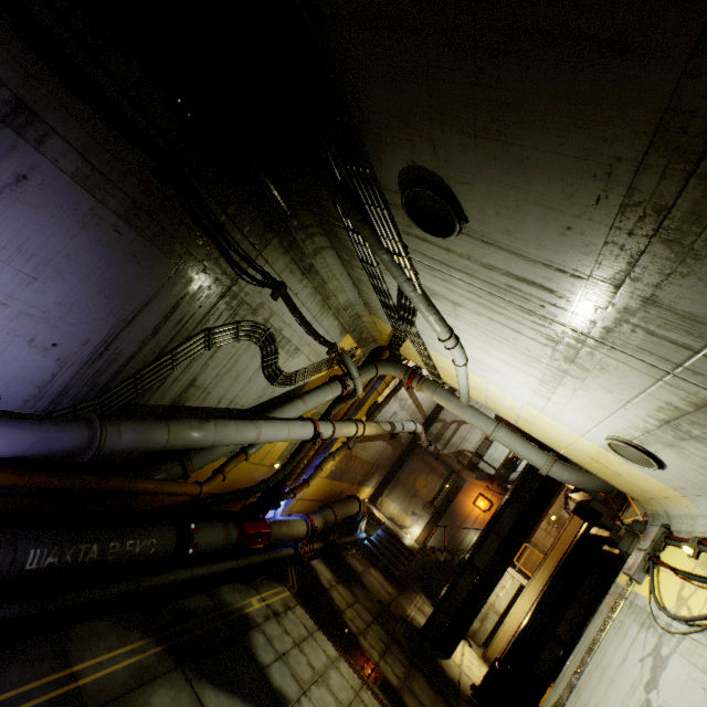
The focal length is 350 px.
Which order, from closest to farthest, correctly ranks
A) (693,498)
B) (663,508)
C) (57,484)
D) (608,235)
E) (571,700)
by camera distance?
(608,235) < (57,484) < (693,498) < (571,700) < (663,508)

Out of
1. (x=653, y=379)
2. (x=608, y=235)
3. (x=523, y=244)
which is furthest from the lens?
(x=653, y=379)

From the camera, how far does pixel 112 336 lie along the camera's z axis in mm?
5238

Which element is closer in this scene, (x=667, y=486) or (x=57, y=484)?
(x=57, y=484)

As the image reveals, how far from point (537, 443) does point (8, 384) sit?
14837 mm

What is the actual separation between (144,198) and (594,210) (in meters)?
5.10

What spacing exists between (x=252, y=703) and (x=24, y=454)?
17.7 feet

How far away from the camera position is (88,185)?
13.7 ft

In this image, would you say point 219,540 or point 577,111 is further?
point 219,540

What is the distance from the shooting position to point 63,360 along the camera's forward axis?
4910mm

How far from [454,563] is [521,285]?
680 inches

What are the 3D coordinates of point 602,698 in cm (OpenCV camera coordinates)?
(398, 552, 565)

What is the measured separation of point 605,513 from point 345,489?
10.5 metres

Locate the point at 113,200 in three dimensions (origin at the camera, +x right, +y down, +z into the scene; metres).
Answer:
(-3.00, -1.91, 4.42)

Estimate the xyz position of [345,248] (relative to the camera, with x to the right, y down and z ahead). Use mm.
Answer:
(-160, -2039, 6832)

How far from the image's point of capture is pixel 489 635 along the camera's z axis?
1725 centimetres

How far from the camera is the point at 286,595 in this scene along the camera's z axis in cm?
916

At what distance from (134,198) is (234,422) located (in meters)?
4.01

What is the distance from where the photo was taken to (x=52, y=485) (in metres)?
4.52

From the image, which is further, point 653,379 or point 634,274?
point 653,379

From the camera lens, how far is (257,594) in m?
8.40

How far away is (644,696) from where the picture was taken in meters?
4.86

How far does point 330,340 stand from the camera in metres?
9.66
